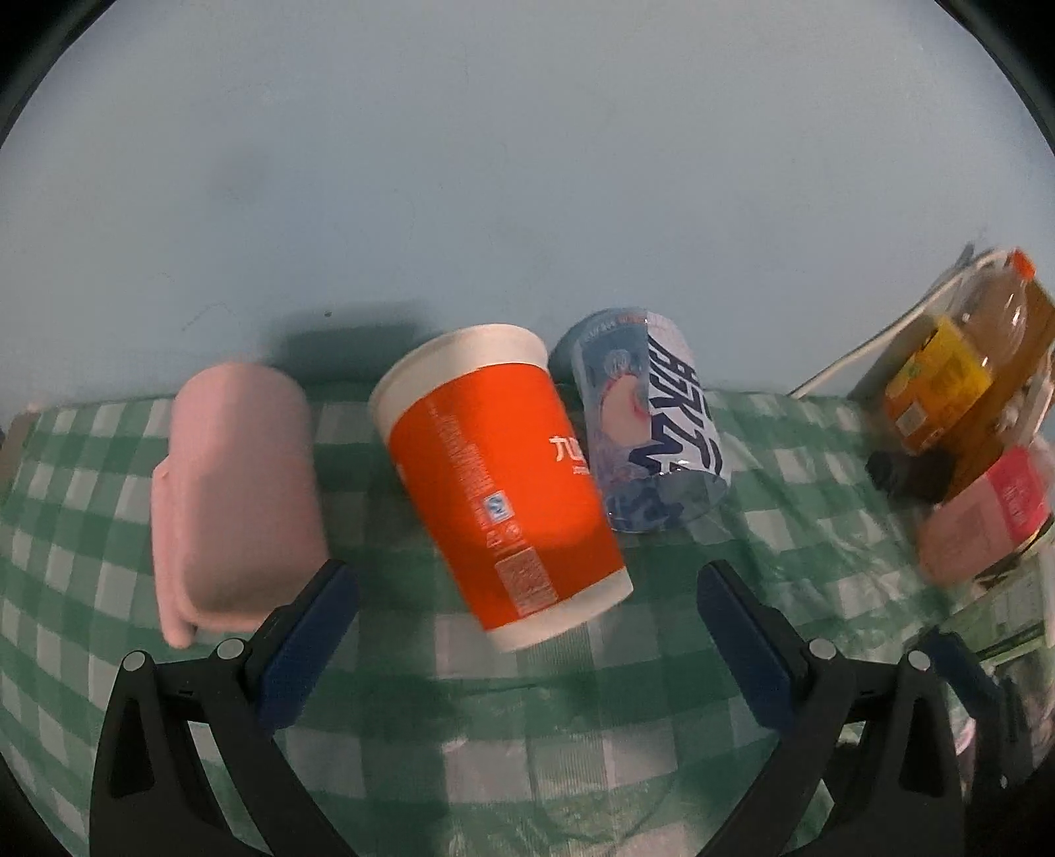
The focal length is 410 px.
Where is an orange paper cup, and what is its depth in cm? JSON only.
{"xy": [508, 480], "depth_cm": 13.4}
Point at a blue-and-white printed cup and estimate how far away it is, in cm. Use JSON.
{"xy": [650, 434], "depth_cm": 16.6}
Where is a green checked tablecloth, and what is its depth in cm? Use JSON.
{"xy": [527, 745], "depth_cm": 13.9}
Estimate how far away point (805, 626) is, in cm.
18.5
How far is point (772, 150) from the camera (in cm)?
13.8
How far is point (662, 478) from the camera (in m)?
0.165
